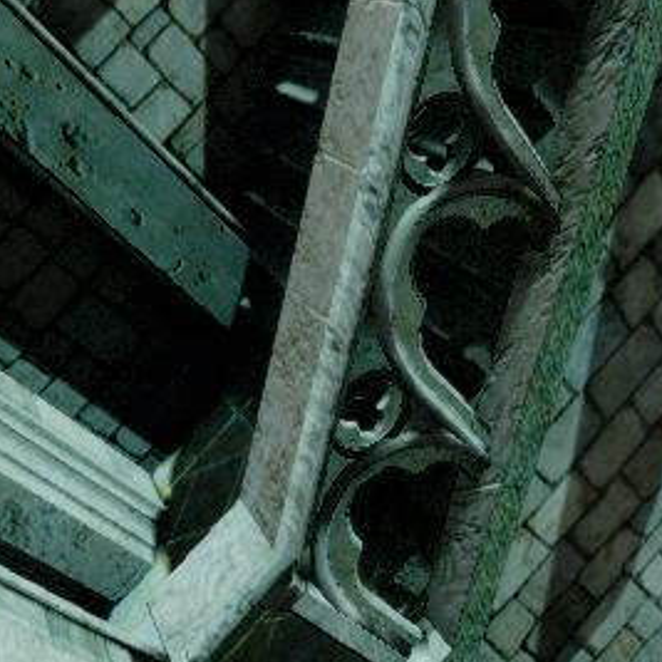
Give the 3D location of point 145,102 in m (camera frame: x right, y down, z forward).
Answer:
(-1.21, -1.48, 4.88)

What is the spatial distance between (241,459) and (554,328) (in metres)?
2.59

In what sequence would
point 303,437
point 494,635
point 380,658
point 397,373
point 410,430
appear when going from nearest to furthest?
1. point 303,437
2. point 397,373
3. point 410,430
4. point 380,658
5. point 494,635

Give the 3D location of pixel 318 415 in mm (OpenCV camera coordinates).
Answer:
(-58, 284, 3007)

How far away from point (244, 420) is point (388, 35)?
352 cm

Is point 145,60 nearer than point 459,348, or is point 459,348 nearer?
point 459,348

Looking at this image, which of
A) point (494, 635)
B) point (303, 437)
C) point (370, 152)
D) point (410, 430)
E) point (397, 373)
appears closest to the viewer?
point (370, 152)

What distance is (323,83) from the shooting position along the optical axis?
15.5 ft

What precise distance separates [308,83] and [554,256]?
217 cm

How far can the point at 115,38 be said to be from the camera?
461cm

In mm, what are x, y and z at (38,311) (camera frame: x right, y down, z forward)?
(-1949, -144, 5155)

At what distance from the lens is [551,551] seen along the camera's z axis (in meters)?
4.51

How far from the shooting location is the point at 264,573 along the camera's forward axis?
10.6 ft

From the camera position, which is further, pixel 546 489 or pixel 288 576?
pixel 546 489

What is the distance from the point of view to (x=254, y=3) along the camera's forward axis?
4.94 metres

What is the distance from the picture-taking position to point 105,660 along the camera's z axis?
11.2ft

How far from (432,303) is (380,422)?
745 mm

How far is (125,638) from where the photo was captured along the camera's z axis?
3.63 meters

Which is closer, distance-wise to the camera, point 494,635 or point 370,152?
point 370,152

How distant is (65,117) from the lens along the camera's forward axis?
4.44 m

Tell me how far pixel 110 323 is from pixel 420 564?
2624mm

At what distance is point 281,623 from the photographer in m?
4.57

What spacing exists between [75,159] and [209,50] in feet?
3.82
